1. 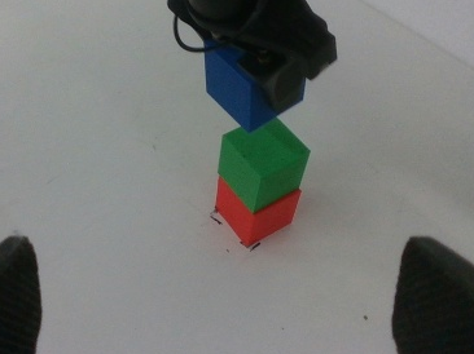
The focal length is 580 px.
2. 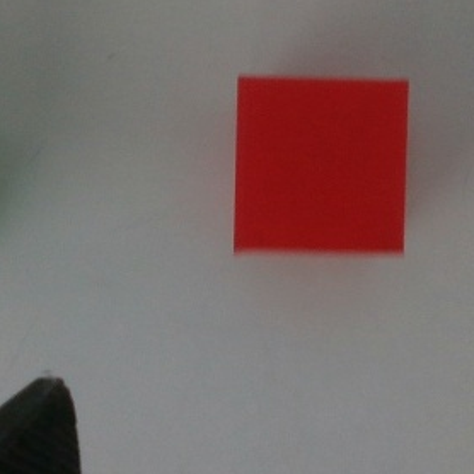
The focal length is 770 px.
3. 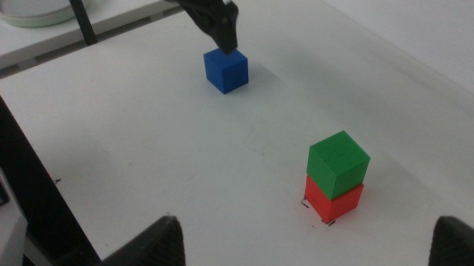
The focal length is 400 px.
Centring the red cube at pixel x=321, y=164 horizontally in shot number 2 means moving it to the left.
